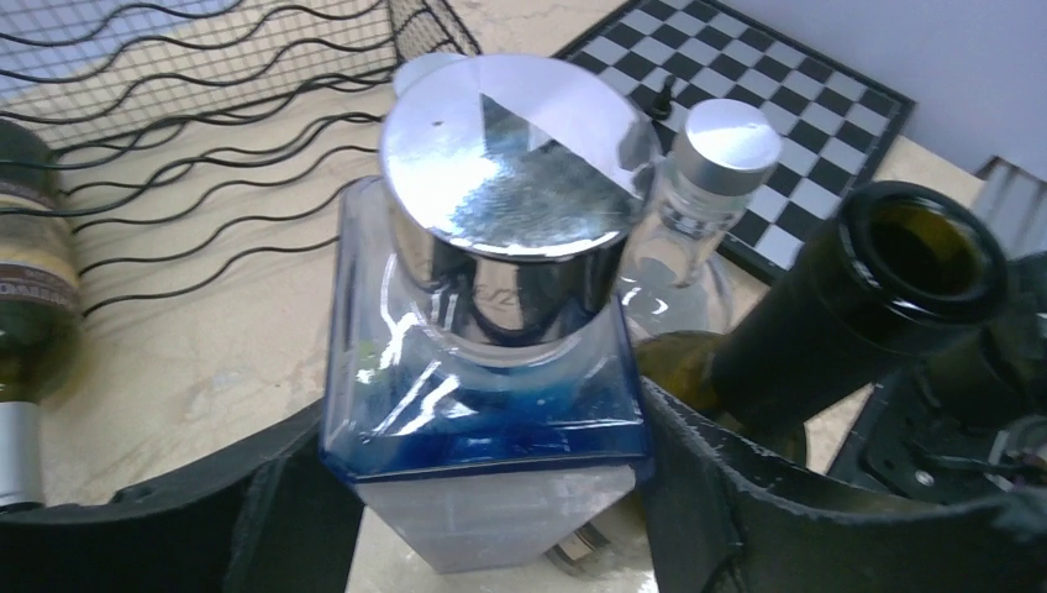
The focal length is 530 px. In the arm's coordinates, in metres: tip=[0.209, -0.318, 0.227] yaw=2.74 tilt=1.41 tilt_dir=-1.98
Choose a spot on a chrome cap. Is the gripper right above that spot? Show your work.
Chrome cap: pixel (517, 153)
Spot straight below the gripper: (503, 388)
Offset right in the picture ~ -0.001 m
Offset up in the picture ~ -0.008 m (measured parallel to the ground, though from here the point appears above the landing spot)
Picture right, in the arm's axes = (cos(yaw), sin(yaw)) = (cos(2.74), sin(2.74)) = (-0.920, 0.391)
Picture up, in the arm's axes = (-sin(yaw), cos(yaw)) = (-0.391, -0.920)
Move = offset right * picture right + offset up * picture up = -0.001 * (-0.920, 0.391) + (-0.008) * (-0.391, -0.920) = (0.004, 0.007) m
New position = tip + move = (0.209, -0.318) + (0.004, 0.007) = (0.213, -0.311) m
Length of the move = sqrt(0.004**2 + 0.007**2) = 0.008 m
Lined up (within 0.02 m)? 0.008 < 0.02, so yes
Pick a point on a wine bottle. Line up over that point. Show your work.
Wine bottle: pixel (892, 284)
Spot straight below the gripper: (503, 388)
Offset right in the picture ~ 0.057 m
Offset up in the picture ~ -0.015 m (measured parallel to the ground, though from here the point appears above the landing spot)
Picture right, in the arm's axes = (cos(yaw), sin(yaw)) = (cos(2.74), sin(2.74)) = (-0.920, 0.391)
Picture up, in the arm's axes = (-sin(yaw), cos(yaw)) = (-0.391, -0.920)
Move = offset right * picture right + offset up * picture up = 0.057 * (-0.920, 0.391) + (-0.015) * (-0.391, -0.920) = (-0.047, 0.036) m
New position = tip + move = (0.209, -0.318) + (-0.047, 0.036) = (0.162, -0.282) m
Length of the move = sqrt((-0.047)**2 + 0.036**2) = 0.059 m
Lined up to begin with (within 0.02 m)? 0.059 >= 0.02, so no
